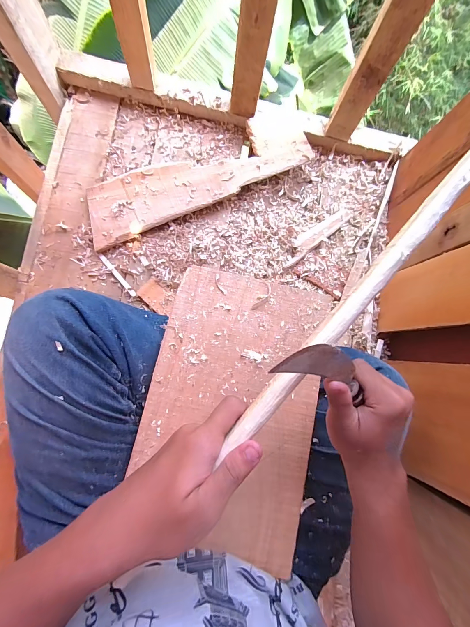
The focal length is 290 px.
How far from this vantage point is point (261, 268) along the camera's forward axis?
0.59 meters

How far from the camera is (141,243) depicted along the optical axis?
0.57 m

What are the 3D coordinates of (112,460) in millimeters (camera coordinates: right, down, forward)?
(-141, 169, 335)

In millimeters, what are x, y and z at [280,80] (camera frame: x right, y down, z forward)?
(279, -1433, 1790)

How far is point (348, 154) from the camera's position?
2.072ft

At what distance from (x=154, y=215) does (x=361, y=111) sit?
428 millimetres

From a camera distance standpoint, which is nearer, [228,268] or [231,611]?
[231,611]

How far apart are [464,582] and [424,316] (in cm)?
33.7

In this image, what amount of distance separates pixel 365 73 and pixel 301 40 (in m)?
1.08

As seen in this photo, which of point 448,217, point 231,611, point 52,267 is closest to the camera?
point 231,611

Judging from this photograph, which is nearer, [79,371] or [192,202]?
[79,371]

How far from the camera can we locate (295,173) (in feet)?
2.05

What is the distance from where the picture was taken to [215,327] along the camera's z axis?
359mm

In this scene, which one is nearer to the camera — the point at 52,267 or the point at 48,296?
the point at 48,296

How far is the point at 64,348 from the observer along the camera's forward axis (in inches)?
12.11

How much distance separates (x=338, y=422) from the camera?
24.8 cm

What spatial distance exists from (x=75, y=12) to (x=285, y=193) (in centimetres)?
126.0

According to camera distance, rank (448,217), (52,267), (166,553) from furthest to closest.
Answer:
(52,267) → (448,217) → (166,553)

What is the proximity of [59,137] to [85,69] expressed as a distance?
137 mm

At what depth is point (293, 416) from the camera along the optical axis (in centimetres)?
35.2

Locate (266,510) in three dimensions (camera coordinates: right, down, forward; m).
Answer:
(0.036, 0.223, 0.330)

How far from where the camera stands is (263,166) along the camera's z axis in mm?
581

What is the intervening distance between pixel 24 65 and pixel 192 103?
29.7cm
